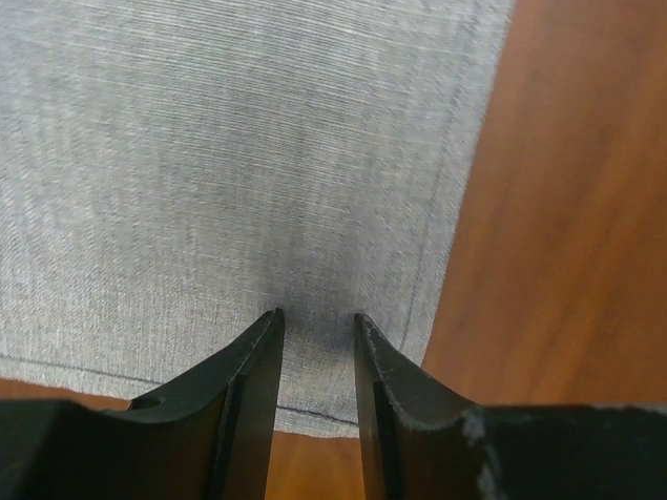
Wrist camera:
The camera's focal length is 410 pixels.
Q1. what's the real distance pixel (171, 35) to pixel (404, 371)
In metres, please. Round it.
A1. ~0.11 meters

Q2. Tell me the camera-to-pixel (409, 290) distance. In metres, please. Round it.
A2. ~0.15 meters

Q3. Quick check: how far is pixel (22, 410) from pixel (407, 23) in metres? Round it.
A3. ~0.12 meters

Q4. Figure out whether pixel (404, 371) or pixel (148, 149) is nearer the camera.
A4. pixel (404, 371)

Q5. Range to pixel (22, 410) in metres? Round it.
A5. ~0.03 meters

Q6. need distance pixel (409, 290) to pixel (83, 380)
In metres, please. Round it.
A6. ~0.13 meters

